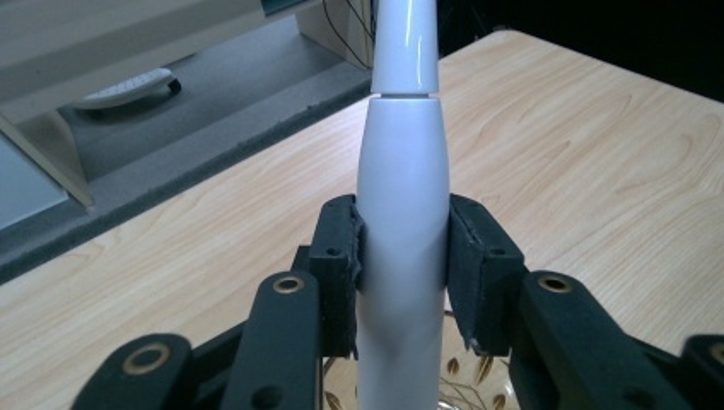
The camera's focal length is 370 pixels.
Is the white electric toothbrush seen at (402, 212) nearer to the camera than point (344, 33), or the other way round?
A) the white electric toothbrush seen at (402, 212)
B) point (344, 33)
A
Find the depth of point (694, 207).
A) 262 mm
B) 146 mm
A
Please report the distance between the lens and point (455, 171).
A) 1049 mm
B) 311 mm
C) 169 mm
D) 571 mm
B
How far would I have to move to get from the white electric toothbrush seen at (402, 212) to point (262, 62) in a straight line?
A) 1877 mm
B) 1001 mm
A
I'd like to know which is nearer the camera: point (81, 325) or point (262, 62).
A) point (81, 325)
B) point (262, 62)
A
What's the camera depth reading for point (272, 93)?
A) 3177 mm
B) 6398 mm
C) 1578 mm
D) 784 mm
C
